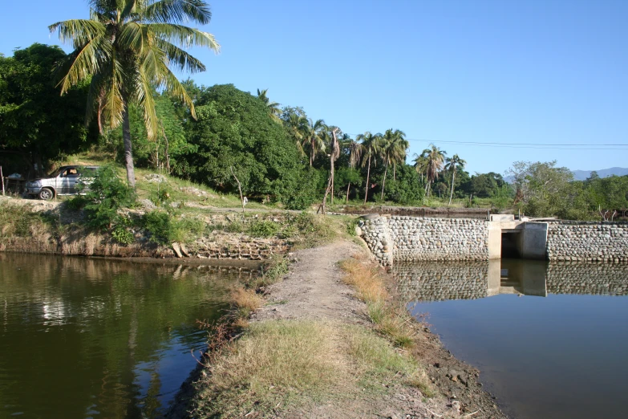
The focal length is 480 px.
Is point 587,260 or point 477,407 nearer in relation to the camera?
point 477,407

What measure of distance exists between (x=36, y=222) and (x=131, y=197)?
15.7 ft

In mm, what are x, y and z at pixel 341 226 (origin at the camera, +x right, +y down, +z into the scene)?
(1283, 811, 22531)

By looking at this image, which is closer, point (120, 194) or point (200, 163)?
point (120, 194)

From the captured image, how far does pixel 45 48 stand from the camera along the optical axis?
2694cm

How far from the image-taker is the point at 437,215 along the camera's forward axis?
115ft

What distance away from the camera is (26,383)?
26.6ft

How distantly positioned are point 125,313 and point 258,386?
310 inches

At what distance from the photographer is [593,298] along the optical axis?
60.3 feet

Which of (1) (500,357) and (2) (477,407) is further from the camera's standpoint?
(1) (500,357)

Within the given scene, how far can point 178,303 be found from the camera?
13641 millimetres

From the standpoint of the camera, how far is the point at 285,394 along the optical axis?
5.70m

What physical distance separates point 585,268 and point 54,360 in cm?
2510

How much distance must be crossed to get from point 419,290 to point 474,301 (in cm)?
205

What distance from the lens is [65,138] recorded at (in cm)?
2598

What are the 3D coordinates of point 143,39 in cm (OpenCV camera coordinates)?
(-729, -724, 2044)

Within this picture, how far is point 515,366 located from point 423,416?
17.7 feet

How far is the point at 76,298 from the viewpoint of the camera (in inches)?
545

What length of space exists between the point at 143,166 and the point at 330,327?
27.0 meters

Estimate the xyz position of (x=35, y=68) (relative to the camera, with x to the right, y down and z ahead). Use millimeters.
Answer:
(-14692, -7431, 25281)

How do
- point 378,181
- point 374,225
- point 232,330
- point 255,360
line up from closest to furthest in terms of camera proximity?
1. point 255,360
2. point 232,330
3. point 374,225
4. point 378,181

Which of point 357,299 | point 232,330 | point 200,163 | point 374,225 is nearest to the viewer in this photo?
point 232,330

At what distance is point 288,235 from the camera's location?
72.1 feet
